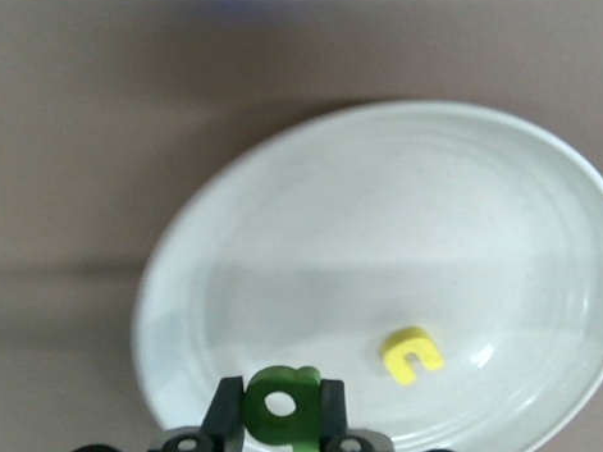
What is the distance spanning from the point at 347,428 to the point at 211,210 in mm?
86

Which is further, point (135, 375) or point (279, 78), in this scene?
point (135, 375)

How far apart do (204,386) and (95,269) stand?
6.7 cm

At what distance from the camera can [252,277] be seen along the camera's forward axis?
0.202 metres

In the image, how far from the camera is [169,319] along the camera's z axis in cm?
19.1

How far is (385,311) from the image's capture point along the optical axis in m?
0.217

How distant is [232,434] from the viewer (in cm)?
13.5

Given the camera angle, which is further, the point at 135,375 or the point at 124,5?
the point at 135,375

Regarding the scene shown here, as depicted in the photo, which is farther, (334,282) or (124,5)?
(334,282)

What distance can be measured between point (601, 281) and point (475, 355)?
0.065m

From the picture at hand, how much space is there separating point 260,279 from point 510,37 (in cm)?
13.1

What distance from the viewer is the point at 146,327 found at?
182 mm

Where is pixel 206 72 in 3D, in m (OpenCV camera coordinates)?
(-0.032, -0.053, 0.171)

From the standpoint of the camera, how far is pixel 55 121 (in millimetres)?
174

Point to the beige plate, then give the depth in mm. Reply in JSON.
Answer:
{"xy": [467, 214], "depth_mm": 199}

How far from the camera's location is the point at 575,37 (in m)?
0.175

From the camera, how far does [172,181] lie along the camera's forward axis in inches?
7.34

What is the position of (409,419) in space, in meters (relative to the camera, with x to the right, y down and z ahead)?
(0.054, 0.097, 0.244)
